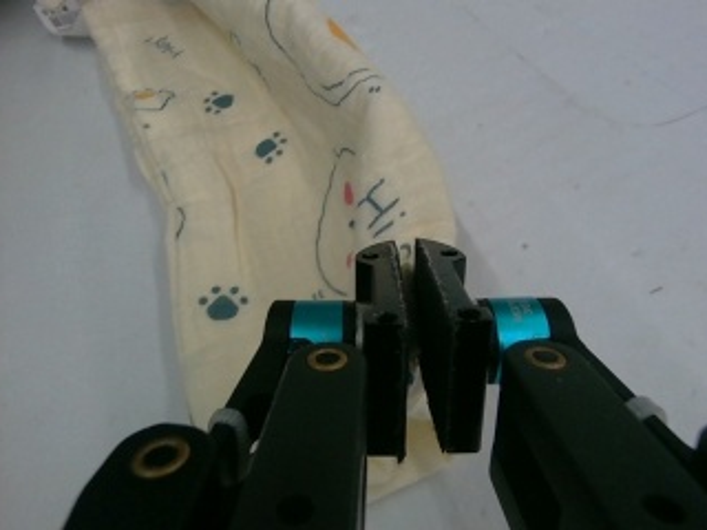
Question: Can you tell how far the cloth located at (252, 142) is from the camera (centimeters)? Number only.
Answer: 21.5

Question: Range to the surface at (374, 345) (centimeters)? Number only.
Answer: 7.9

Question: Report the depth value at the surface at (456, 131). (in centimeters) Number only.
Answer: 20.6

Question: Figure out the depth difference between the surface at (197, 80) and the closer surface at (529, 365)
(in centimeters) Number only.
Answer: 18.0

Question: If I'm looking through this camera, how far away is the surface at (38, 129) (centimeters)? Number only.
Answer: 25.2

Question: Work out how far the surface at (124, 199) is from the camera's viewpoint. (in centimeters) Number only.
Answer: 21.3

Question: Please tell me the depth of the surface at (568, 20) as seen from the camera. (in centimeters) Number only.
Answer: 23.3

